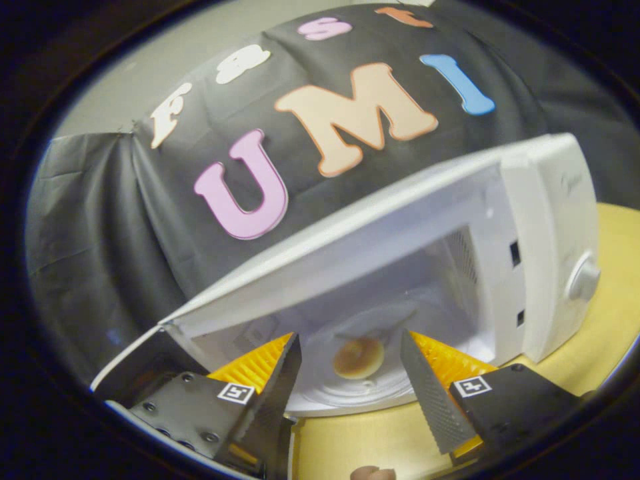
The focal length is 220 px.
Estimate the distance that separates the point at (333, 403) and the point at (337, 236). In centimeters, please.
Around 23.8 centimeters, point to point.
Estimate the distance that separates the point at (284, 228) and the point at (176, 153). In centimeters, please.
Around 51.4 centimeters, point to point.
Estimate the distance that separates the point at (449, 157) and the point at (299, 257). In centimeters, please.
Around 55.2 centimeters, point to point.
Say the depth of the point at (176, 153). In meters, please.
It's about 0.554 meters away.
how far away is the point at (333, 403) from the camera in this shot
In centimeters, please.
Close to 18.9 centimeters.
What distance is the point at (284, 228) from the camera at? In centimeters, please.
56.6 centimeters or so.
